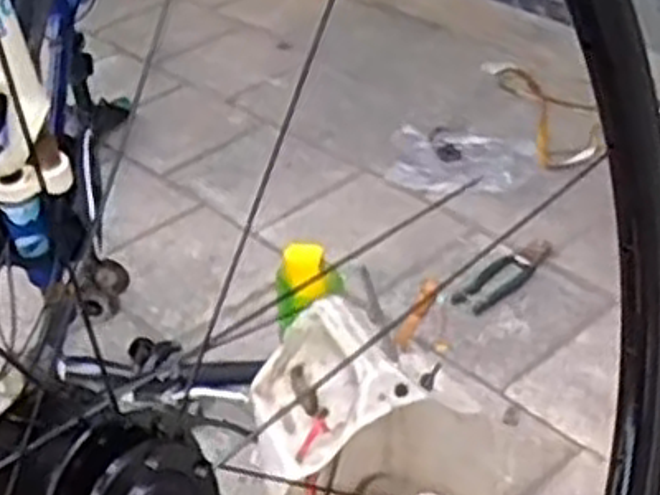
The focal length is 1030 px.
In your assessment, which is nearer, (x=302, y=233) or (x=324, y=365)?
(x=324, y=365)

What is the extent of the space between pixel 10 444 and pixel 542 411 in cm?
100.4

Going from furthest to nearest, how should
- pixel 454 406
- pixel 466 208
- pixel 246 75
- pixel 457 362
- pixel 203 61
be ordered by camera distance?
pixel 203 61 → pixel 246 75 → pixel 466 208 → pixel 457 362 → pixel 454 406

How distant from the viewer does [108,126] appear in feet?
6.11

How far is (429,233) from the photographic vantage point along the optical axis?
63.48 inches

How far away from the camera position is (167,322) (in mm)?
1460

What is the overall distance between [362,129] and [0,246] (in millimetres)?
775

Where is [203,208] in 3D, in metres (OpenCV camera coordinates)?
(-0.197, -0.060, 1.596)

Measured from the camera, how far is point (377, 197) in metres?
1.68

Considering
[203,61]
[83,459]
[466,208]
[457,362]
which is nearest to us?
[83,459]

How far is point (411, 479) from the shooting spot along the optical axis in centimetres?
114.9

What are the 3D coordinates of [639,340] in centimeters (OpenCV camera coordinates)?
(14.9, 4.5, 50.5)

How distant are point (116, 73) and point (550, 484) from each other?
3.898 ft

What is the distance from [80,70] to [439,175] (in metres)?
0.63

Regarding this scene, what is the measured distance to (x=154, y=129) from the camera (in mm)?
1846

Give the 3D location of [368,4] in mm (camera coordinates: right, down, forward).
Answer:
(91, -568, 2393)

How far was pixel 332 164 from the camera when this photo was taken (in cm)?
175.0

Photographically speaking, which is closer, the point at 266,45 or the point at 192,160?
the point at 192,160

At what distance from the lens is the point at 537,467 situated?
124.1 cm

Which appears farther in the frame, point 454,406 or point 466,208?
point 466,208

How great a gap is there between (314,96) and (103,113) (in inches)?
15.88

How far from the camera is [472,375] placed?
1.36m

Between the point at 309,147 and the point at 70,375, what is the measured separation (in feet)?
2.16
